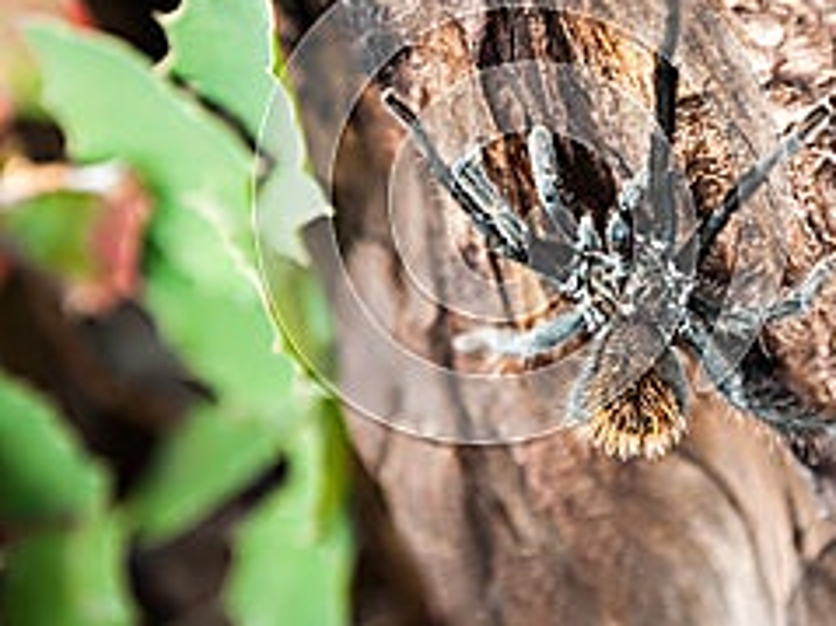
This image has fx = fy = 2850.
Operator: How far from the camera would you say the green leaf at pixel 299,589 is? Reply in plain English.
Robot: The green leaf at pixel 299,589 has a depth from the camera of 49.3 centimeters.
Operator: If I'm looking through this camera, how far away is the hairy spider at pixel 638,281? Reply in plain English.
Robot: The estimated depth of the hairy spider at pixel 638,281 from the camera is 42.4 centimeters.
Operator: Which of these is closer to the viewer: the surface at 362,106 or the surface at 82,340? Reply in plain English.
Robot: Of the surface at 362,106 and the surface at 82,340, the camera is closer to the surface at 362,106.
